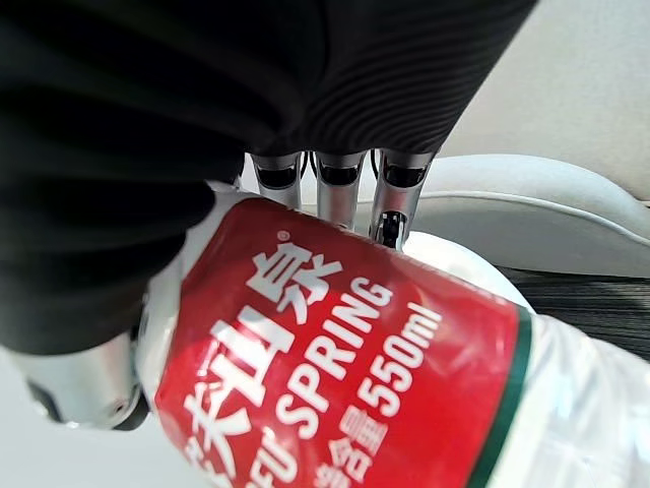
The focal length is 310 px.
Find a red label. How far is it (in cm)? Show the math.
Location: (332, 363)
Opposite edges: (179, 320), (488, 434)
Span in the image = sqrt((488 - 179)^2 + (434 - 320)^2) = 329 px
Real span ≈ 7.0 cm
Distance from the camera = focal length * real span / span in the image = 310 * 7.0 / 329 = 6.6 cm
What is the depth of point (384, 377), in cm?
6.4
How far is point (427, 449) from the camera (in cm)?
5.8
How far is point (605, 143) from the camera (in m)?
0.337
